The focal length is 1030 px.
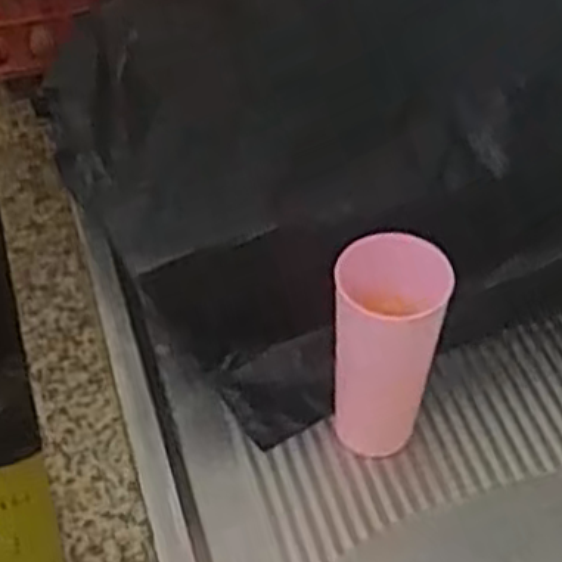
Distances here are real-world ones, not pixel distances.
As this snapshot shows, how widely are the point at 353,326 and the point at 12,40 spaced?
518 mm

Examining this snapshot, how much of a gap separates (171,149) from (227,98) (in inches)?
2.38

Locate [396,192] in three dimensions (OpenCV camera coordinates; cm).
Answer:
(8.5, -6.5, 76.7)

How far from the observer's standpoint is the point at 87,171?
82.6 centimetres

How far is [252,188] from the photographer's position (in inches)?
33.52

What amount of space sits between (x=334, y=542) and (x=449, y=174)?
0.29 metres

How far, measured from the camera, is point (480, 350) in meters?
0.84

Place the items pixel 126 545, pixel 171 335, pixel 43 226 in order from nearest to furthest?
pixel 126 545 < pixel 171 335 < pixel 43 226

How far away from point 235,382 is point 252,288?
78mm

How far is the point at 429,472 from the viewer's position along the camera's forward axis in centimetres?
79.0

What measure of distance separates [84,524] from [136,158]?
29.3 centimetres

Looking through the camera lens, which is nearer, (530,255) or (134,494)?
(134,494)

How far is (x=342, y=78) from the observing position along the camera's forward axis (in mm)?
831

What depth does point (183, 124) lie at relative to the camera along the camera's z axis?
0.82 m

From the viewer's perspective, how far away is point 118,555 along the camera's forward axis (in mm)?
703

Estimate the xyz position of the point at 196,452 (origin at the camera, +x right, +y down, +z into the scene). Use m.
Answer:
(-0.065, 0.133, 0.797)

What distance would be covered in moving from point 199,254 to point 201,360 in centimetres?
9.9

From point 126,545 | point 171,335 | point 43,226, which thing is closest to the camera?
point 126,545

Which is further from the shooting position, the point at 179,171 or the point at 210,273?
the point at 179,171

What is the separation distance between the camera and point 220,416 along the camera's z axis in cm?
79.6

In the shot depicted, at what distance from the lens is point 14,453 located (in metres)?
1.10

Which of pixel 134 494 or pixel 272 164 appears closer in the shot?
pixel 134 494

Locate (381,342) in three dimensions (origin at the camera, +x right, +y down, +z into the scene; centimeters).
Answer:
(7.1, 4.4, 72.3)
